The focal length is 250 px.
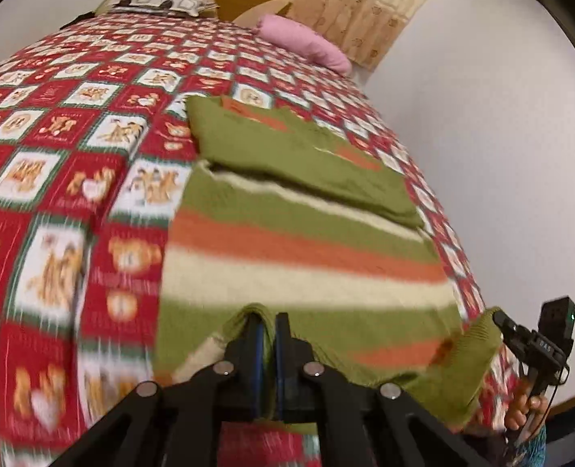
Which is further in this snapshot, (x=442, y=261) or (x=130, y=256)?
(x=442, y=261)

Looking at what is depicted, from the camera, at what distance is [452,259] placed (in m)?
0.422

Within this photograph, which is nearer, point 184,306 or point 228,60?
point 184,306

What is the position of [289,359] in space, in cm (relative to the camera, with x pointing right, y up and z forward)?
(0.1, -4.6, 8.4)

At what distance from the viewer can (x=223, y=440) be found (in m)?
0.106

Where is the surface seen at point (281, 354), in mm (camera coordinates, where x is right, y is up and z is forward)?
(-2, -46, 86)

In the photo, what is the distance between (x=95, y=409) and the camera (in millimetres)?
81

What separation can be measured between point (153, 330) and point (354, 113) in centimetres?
75.4

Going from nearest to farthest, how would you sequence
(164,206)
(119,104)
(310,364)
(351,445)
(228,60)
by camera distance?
(351,445)
(310,364)
(164,206)
(119,104)
(228,60)

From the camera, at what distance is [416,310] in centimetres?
25.3

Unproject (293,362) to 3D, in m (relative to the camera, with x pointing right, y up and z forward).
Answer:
(0.003, -0.047, 0.082)

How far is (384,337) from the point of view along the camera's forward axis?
20.8 cm

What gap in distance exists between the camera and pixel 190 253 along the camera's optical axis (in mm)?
162

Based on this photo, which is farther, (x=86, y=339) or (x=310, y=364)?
(x=86, y=339)

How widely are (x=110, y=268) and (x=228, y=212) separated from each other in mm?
103

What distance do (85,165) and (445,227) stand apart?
66.4 centimetres

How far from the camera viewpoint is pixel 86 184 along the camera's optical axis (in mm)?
161

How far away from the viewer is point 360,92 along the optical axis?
111.5 cm

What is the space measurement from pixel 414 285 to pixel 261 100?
0.384 metres

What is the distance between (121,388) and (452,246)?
603mm

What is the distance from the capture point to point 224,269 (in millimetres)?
169

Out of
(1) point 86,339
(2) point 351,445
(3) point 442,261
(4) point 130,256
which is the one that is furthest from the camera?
(3) point 442,261

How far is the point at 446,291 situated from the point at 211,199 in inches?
13.36
